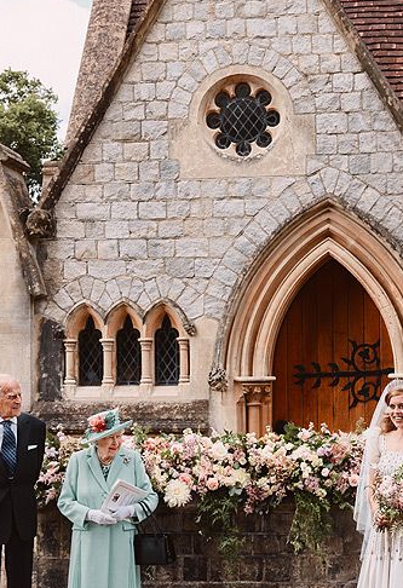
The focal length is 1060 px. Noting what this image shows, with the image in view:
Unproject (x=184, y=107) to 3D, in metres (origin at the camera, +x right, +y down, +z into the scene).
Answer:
(-0.16, -1.77, 10.06)

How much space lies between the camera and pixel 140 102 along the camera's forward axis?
10.1 m

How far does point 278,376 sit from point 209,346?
100cm

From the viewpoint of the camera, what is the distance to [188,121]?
1003 cm

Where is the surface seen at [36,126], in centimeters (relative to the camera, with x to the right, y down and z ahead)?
(-544, -555, 3543)

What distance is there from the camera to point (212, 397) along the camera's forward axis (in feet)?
32.1

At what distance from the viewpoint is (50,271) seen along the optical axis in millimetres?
10172

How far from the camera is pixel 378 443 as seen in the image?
6.11 m

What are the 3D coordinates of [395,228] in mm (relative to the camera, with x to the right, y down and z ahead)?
(1740, -593, 9474)

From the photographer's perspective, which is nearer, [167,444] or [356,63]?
[167,444]

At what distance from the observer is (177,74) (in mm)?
10084

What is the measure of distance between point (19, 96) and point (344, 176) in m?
29.9

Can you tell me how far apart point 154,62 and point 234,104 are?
0.86 meters

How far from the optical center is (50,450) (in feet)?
24.9

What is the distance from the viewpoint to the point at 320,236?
9.80m

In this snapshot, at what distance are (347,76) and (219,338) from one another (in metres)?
2.67

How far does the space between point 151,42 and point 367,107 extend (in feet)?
7.08

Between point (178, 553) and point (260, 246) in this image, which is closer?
point (178, 553)

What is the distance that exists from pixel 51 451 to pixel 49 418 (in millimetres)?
2462

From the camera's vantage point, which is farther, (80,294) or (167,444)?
(80,294)

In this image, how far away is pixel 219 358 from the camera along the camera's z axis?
9.72 m
